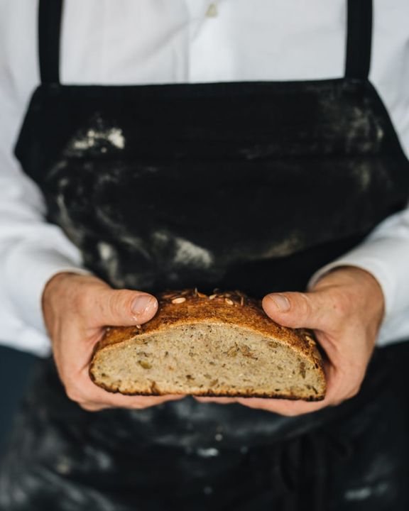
Prompt: Compare the depth of the point at [327, 63] and the point at [401, 416]; which is closer to the camera?
Response: The point at [327, 63].

Prompt: how far away is the loaf of bread @ [209, 351] from the camera in this shot
(Unit: cm)
Response: Approximately 63.8 cm.

Prompt: Distance, the point at [160, 266] to the loaf of bread @ [209, 351]? (Unit: cm)
Response: Approximately 10.1 cm.

Prompt: Find the distance between the point at [160, 266] and the camera. (Unit: cm)
Response: Approximately 70.5 cm.

